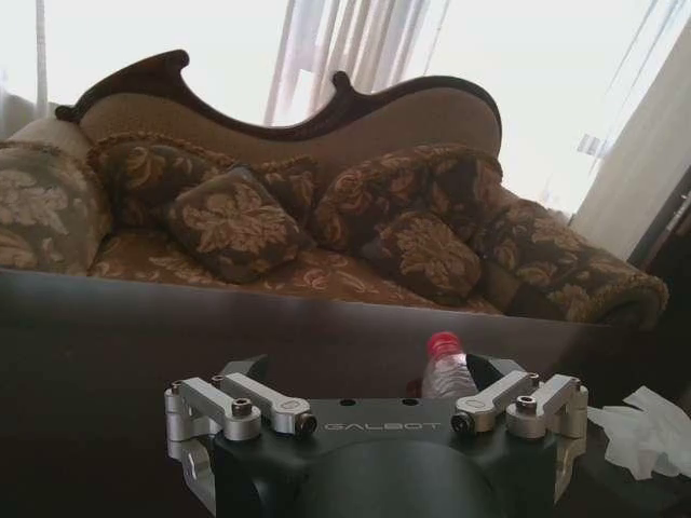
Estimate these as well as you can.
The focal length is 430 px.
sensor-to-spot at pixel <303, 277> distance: 1.27 meters
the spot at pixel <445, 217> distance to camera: 1.60 meters
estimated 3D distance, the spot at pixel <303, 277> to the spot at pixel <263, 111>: 1.17 meters
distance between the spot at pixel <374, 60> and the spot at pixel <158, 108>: 1.16 meters
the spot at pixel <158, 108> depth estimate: 1.39 meters
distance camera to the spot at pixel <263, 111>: 2.09 meters
